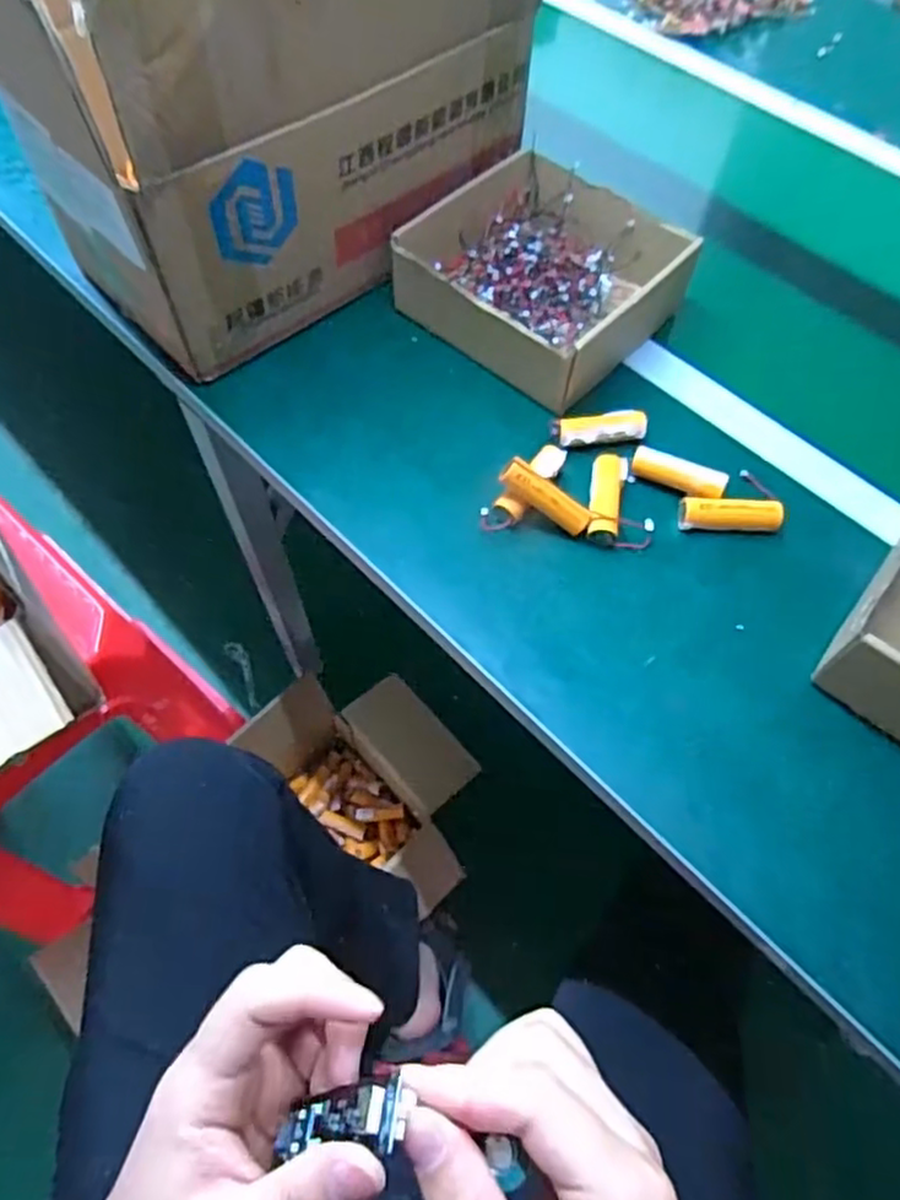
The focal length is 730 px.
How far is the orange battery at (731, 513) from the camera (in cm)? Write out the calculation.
Edges: (679, 514), (784, 517)
Actual size: about 7.9 cm
Size in the image = sqrt((784 - 679)^2 + (517 - 514)^2) = 105 px
Depth = focal length * actual size / size in the image = 730 * 7.9 / 105 = 54.9 cm
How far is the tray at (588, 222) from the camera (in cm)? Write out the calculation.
Edges: (438, 202), (647, 340)
Actual size: about 22.0 cm
Size in the image = sqrt((647 - 438)^2 + (340 - 202)^2) = 250 px
Depth = focal length * actual size / size in the image = 730 * 22.0 / 250 = 64.2 cm
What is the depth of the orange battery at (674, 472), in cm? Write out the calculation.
Edges: (631, 459), (725, 492)
Actual size: about 7.6 cm
Size in the image = sqrt((725 - 631)^2 + (492 - 459)^2) = 100 px
Depth = focal length * actual size / size in the image = 730 * 7.6 / 100 = 55.5 cm
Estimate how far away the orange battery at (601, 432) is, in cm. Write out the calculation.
Edges: (557, 435), (647, 423)
Actual size: about 7.2 cm
Size in the image = sqrt((647 - 557)^2 + (435 - 423)^2) = 91 px
Depth = focal length * actual size / size in the image = 730 * 7.2 / 91 = 57.8 cm
